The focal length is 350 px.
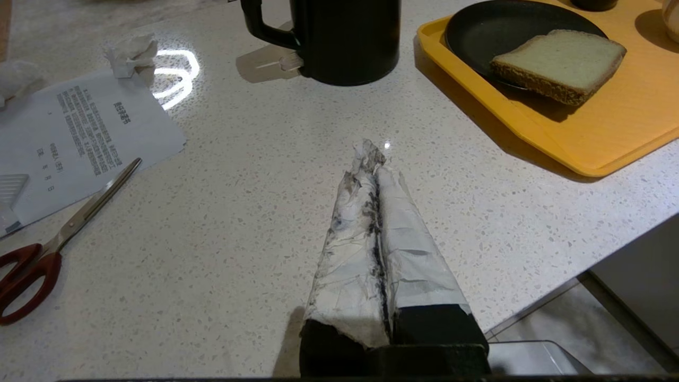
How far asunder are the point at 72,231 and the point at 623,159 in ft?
1.811

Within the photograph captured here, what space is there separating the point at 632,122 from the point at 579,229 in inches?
6.88

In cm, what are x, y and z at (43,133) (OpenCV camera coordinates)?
(-37.8, -7.8, 44.5)

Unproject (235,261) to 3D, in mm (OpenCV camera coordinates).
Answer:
(-93, 60, 314)

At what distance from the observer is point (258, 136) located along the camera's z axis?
1.334ft

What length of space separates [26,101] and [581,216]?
0.698 m

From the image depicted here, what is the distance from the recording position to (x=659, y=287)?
90.3cm

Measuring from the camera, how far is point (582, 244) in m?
0.299

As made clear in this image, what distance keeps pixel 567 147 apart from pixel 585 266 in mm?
142

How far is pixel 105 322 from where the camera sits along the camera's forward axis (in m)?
0.289

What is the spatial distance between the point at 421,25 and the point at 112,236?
46.2cm

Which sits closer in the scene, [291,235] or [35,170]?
[291,235]

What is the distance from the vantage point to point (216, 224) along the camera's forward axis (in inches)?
13.38

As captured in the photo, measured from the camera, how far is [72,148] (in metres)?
0.424

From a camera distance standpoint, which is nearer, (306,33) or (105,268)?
(105,268)

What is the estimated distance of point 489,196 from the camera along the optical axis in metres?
0.335

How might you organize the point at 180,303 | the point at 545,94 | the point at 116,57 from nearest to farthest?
the point at 180,303 < the point at 545,94 < the point at 116,57

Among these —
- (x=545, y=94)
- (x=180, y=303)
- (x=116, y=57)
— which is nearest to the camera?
(x=180, y=303)

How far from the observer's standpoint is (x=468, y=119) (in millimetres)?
399

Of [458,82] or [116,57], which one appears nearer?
[458,82]

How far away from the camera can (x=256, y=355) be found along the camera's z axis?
0.264 m

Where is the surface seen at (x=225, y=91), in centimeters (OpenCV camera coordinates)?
(-15.0, -13.8, 46.2)

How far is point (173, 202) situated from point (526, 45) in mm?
446
